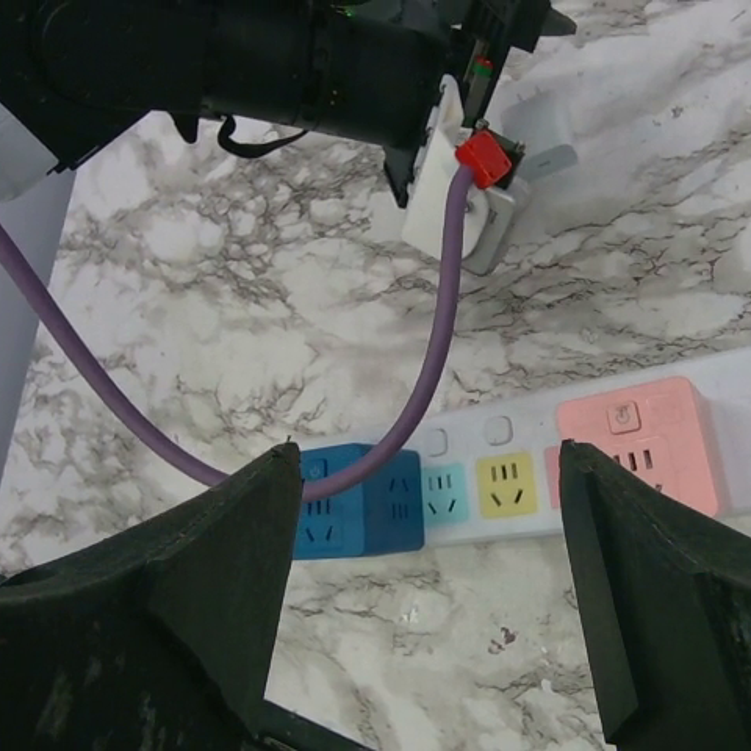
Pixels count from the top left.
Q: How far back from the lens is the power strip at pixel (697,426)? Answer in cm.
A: The distance from the camera to the power strip at pixel (697,426) is 24.6 cm.
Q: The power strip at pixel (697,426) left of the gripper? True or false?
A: False
